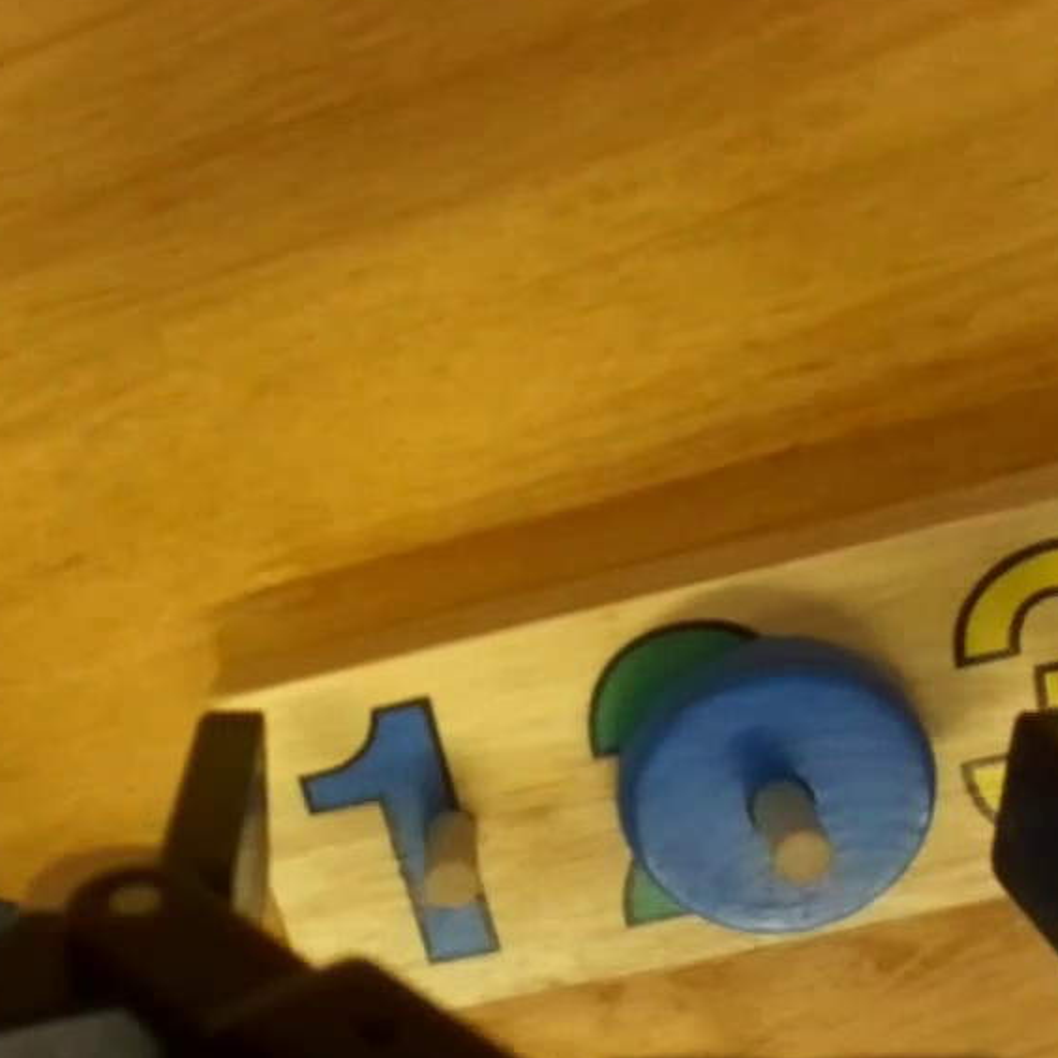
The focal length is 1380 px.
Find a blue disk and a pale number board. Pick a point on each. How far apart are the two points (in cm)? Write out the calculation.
Blue disk: pixel (854, 751), depth ~ 16.4 cm
Pale number board: pixel (537, 811), depth ~ 18.0 cm
Difference across the image ~ 3.7 cm
Depth difference = 18.0 - 16.4 = 1.6 cm
Total distance = sqrt(difference across the image**2 + depth difference**2) = sqrt(3.7**2 + 1.6**2) = 4.0 cm
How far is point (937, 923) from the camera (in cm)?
19.7
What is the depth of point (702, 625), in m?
0.168
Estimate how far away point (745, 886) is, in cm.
17.1
